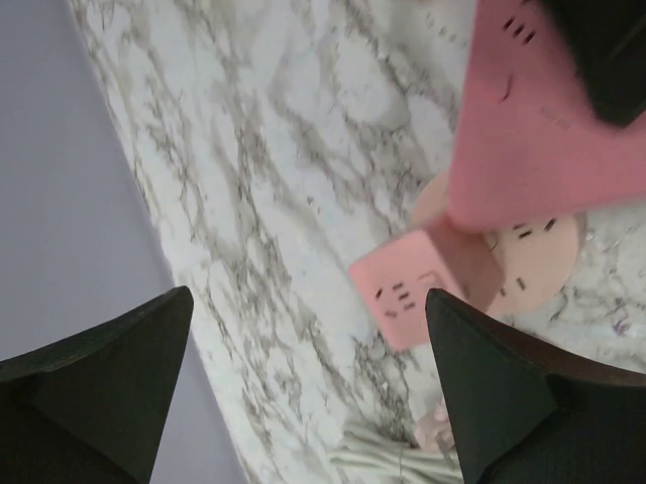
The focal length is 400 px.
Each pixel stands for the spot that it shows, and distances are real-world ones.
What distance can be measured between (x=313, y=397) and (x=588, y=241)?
0.317 m

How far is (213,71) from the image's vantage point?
0.383 m

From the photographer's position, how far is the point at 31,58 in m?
0.476

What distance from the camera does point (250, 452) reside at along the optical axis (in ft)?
1.846

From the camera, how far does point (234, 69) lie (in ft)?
1.201

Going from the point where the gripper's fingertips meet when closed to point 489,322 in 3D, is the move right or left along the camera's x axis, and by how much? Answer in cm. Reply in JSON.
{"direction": "right", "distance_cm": 5.1}

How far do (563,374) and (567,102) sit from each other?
15.4 cm

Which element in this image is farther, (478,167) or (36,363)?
(478,167)

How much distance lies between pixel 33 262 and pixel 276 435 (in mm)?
356

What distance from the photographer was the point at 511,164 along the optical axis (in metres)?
0.194

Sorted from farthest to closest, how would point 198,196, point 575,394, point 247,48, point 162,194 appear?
point 162,194 > point 198,196 > point 247,48 > point 575,394

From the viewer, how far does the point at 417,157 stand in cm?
28.5

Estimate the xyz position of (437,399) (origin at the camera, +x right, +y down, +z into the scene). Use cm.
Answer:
(9.5, 13.1, 33.8)

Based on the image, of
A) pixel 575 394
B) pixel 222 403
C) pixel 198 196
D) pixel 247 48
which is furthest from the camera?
pixel 222 403

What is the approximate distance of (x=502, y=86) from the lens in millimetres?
192

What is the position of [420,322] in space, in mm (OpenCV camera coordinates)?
(53, 42, 221)

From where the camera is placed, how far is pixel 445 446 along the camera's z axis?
346 mm

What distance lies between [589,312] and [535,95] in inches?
5.74

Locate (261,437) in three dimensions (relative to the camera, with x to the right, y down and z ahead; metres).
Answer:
(-0.087, 0.258, 0.532)

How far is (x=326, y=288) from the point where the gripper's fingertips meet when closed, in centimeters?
22.9

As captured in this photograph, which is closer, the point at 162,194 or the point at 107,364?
the point at 107,364

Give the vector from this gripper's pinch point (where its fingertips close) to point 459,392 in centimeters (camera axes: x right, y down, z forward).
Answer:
(4.5, 2.3, -3.5)

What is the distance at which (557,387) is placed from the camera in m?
0.066

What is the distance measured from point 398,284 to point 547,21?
0.147 m

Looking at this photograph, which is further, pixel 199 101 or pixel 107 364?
pixel 199 101

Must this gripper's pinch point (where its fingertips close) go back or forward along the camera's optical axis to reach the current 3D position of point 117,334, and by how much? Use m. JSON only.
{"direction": "back", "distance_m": 0.052}

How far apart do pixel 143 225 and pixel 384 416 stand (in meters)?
0.400
